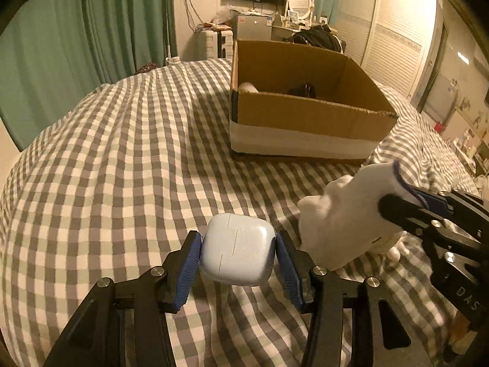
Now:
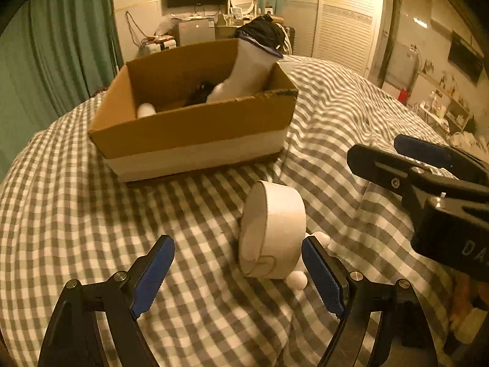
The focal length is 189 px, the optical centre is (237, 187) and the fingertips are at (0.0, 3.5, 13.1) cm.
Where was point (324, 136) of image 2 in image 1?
[399, 155]
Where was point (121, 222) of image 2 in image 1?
[234, 191]
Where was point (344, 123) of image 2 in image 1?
[412, 149]
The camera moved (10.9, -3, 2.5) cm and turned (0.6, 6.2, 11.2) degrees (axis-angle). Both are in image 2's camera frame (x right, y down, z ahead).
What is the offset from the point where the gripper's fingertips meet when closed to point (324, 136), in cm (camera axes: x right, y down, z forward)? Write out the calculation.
Same point in image 1: (399, 155)
Lens distortion: too large to triangulate
Estimated depth ≈ 21.3 cm
Right of the camera ≈ 10.9 cm
Down from the camera ≈ -6.3 cm
Offset = (right, down, depth) - fingertips = (10.9, -6.3, 21.3) - (0.0, 3.5, 13.1) = (10.9, -9.8, 8.2) cm
If I closed now, would that point be between the fingertips? no
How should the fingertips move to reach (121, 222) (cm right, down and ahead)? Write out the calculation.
Same point in image 1: (234, 191)
Lens distortion: too large to triangulate
Estimated depth ≈ 18.5 cm
Right of the camera ≈ -13.4 cm
Down from the camera ≈ 4.1 cm
Offset = (right, down, depth) - fingertips = (-13.4, 4.1, 18.5) - (0.0, 3.5, 13.1) = (-13.4, 0.6, 5.4) cm
If I closed now, would that point be between the fingertips? no
